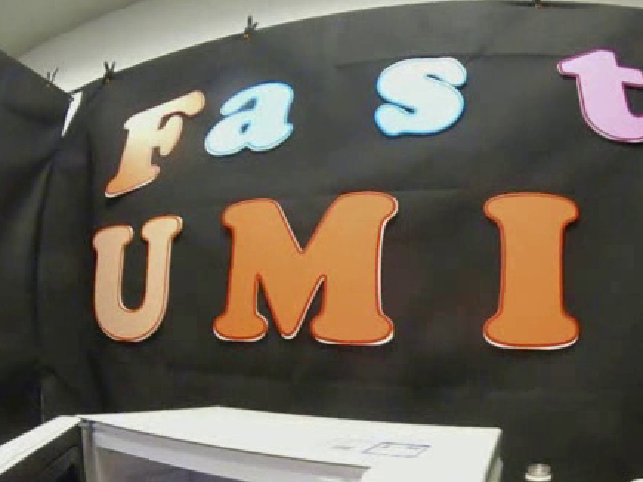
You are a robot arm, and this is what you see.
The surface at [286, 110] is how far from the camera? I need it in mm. Approximately 988 mm
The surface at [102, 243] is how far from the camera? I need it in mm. Approximately 1025 mm
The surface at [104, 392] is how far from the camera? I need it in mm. Approximately 907 mm
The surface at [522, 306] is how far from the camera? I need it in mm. Approximately 674 mm
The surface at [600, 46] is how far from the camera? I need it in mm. Approximately 812 mm
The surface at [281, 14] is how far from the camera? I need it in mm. Approximately 1170 mm
